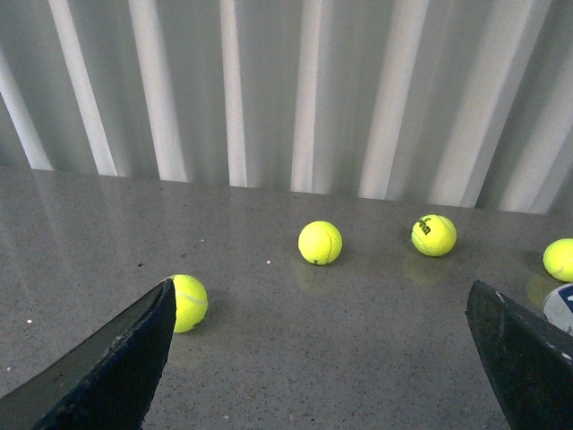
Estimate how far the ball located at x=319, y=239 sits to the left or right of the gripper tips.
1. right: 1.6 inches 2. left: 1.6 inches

1.

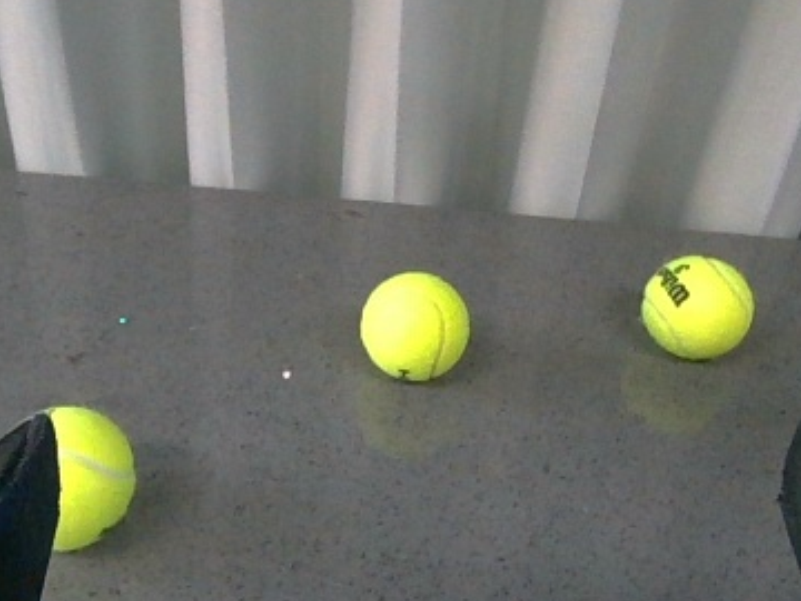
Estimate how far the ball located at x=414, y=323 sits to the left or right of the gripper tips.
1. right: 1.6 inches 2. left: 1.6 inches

1.

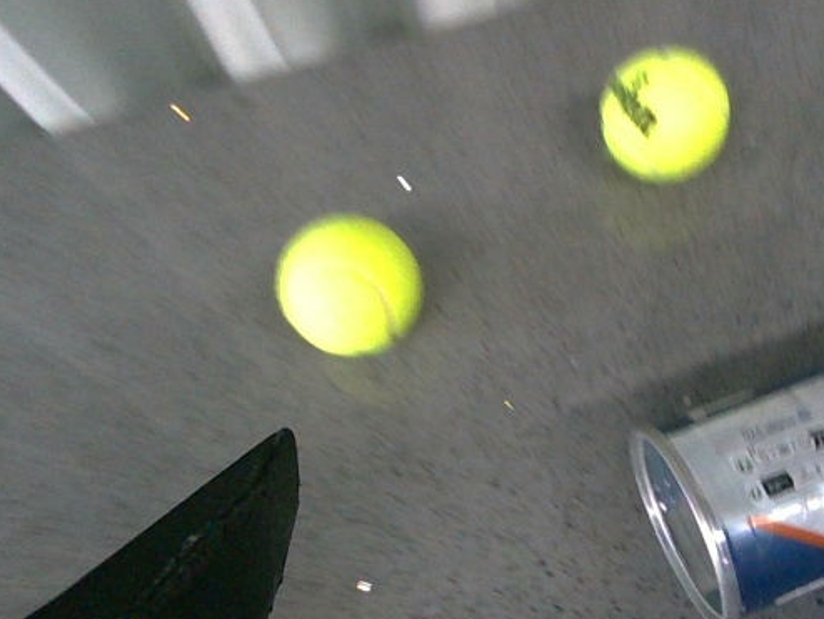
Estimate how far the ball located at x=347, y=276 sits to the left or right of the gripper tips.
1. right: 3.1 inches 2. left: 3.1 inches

2.

